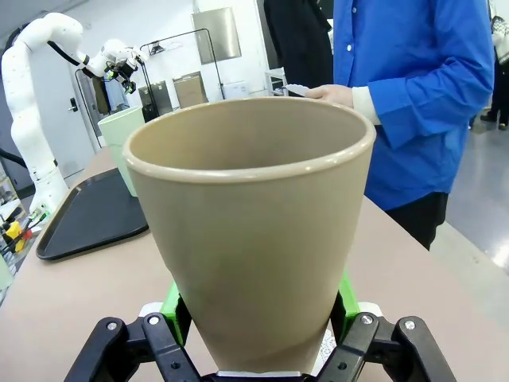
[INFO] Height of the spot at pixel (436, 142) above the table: 1.6 centimeters.
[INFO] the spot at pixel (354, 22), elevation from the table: 24.2 centimeters.
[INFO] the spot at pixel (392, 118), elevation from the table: 7.3 centimeters.
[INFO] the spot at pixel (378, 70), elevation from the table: 14.5 centimeters.
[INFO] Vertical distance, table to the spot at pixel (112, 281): 0.0 centimeters.
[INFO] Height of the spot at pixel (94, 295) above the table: 0.0 centimeters.
